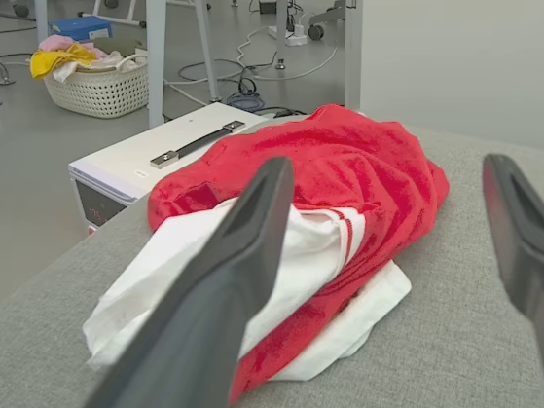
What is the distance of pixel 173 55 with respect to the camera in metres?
1.90

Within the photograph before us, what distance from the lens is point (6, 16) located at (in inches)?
99.37

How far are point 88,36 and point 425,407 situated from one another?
161.2cm

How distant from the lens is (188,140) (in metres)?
0.93

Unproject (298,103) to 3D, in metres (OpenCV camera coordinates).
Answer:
(0.081, -0.319, 1.496)

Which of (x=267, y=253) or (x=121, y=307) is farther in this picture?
(x=121, y=307)

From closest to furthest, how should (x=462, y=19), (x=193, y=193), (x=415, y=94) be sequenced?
(x=193, y=193) < (x=462, y=19) < (x=415, y=94)

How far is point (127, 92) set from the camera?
1.39m

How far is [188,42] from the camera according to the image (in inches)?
80.74

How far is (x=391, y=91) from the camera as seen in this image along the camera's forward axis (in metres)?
0.75

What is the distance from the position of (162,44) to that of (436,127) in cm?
70.7

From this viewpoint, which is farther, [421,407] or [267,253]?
[421,407]

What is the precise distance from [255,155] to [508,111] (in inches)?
17.31

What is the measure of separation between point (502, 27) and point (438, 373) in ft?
1.76

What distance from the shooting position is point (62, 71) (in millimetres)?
1335

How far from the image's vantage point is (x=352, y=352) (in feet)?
0.89

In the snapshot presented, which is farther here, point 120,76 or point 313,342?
point 120,76

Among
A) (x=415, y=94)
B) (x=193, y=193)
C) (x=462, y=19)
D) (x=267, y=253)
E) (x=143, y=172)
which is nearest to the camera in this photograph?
(x=267, y=253)

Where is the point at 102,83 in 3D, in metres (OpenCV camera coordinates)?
(-0.451, -0.329, 1.349)

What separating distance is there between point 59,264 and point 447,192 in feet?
0.97

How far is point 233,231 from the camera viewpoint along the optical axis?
0.09 metres

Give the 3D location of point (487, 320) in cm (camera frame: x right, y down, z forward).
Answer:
(12.6, 7.0, 27.1)

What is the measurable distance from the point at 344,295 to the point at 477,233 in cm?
13.0
